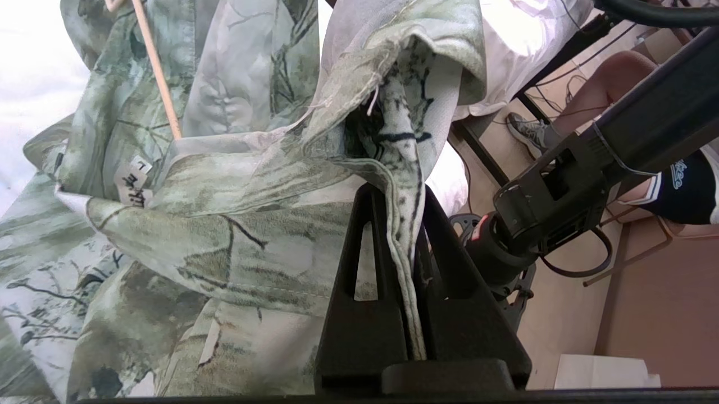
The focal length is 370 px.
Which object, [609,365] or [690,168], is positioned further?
[609,365]

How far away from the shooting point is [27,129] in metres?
0.33

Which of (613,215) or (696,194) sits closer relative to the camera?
(696,194)

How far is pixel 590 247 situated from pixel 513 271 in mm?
1471

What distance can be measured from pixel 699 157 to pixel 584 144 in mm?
949

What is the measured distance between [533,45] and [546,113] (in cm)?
97.8

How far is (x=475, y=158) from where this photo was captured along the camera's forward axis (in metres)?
1.44

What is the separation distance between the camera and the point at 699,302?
124.5cm

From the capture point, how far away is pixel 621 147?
0.29m

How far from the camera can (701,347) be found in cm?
116.0

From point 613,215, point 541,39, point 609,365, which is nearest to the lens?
point 541,39

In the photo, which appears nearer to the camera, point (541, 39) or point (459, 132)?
point (541, 39)

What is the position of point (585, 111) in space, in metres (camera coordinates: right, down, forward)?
(0.878, -0.376, 1.408)

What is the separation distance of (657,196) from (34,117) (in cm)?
130.7

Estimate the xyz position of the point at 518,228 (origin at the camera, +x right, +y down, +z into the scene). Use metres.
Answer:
(0.172, 0.021, 0.392)

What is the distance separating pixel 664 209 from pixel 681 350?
0.53 metres

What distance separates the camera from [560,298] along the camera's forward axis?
1.47m

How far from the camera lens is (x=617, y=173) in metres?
0.29

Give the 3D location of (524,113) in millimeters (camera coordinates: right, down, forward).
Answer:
(768, -443, 1685)

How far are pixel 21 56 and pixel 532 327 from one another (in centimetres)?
153.8

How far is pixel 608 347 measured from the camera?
4.639ft

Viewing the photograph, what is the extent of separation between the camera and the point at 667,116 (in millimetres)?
256

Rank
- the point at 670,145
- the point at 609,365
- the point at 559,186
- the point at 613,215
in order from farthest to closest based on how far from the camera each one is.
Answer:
the point at 613,215 > the point at 609,365 > the point at 559,186 > the point at 670,145
